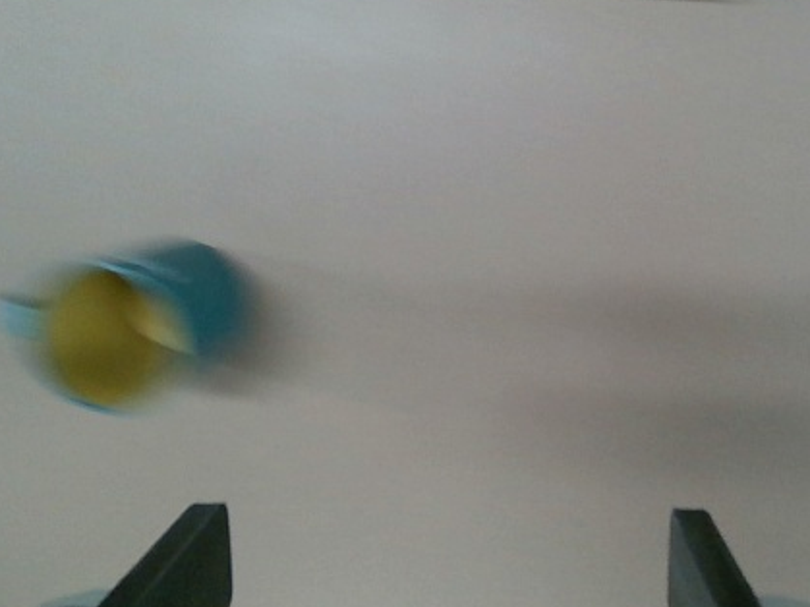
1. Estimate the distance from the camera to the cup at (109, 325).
I'd estimate 0.443 m.
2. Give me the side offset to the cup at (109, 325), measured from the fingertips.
That's 0.224 m left.
